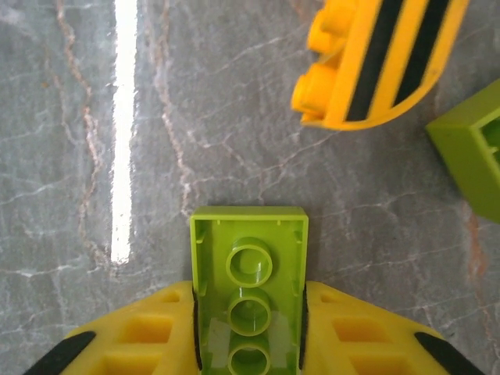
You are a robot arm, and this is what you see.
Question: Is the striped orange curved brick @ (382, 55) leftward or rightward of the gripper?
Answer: right

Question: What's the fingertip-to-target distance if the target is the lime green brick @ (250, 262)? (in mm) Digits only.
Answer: 14

